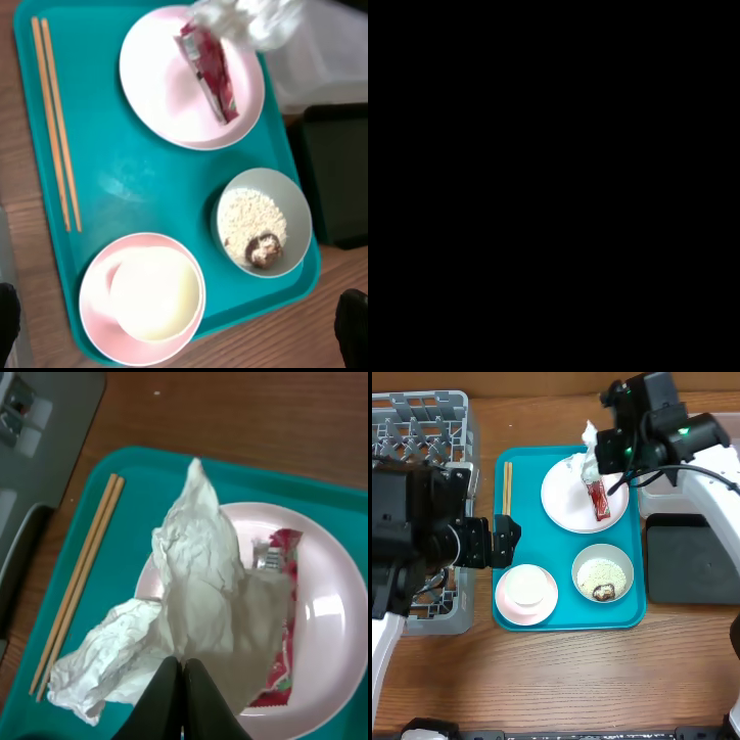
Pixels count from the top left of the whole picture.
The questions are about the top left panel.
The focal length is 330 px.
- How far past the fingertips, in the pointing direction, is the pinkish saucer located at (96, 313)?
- Roughly 15.4 centimetres.
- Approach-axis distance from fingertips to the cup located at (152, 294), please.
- Roughly 18.2 centimetres.
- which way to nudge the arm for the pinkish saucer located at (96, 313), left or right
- Left.
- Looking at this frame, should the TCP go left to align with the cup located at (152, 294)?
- Yes.
